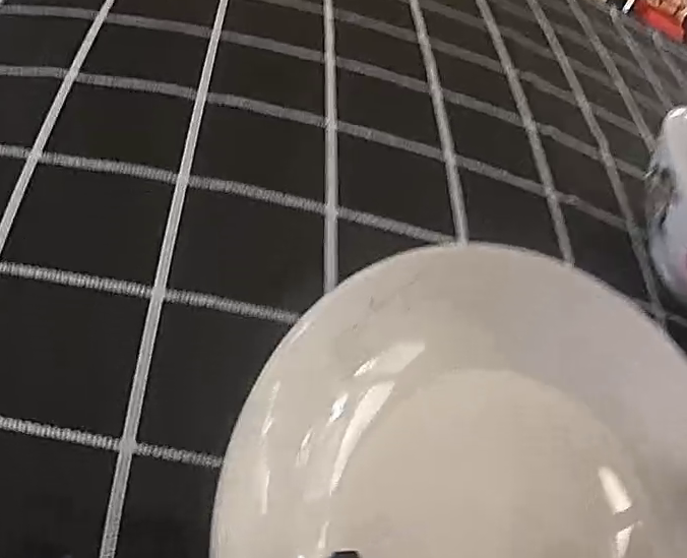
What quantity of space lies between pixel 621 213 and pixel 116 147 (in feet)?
0.746

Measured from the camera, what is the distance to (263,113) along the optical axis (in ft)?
0.768

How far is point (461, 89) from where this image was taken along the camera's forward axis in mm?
294

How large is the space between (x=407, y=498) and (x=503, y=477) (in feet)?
0.109

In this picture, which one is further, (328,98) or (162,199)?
(328,98)

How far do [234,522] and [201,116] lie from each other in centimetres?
15.5

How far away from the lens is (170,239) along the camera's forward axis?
18.5 cm

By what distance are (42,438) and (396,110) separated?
7.70 inches

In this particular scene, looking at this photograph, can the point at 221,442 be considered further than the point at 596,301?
No

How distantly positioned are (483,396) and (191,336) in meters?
0.085

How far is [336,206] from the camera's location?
0.216 metres

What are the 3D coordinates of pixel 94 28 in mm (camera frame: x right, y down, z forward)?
(-100, -113, 240)

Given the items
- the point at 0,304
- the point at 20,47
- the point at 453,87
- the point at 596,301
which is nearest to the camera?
the point at 0,304

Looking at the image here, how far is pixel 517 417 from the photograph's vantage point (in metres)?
0.178

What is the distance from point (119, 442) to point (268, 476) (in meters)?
0.042

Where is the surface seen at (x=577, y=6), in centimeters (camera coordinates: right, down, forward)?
(19.9, -22.5, 45.1)

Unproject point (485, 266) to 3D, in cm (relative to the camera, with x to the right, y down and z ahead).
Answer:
(4.1, -0.5, 17.8)

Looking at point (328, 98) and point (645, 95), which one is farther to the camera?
point (645, 95)

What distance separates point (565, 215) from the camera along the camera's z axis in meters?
0.263

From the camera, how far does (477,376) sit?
0.177 metres

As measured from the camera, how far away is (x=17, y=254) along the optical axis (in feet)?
0.540

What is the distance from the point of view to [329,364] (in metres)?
0.149

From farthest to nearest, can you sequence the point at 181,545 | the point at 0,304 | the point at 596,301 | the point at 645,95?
the point at 645,95 → the point at 596,301 → the point at 0,304 → the point at 181,545
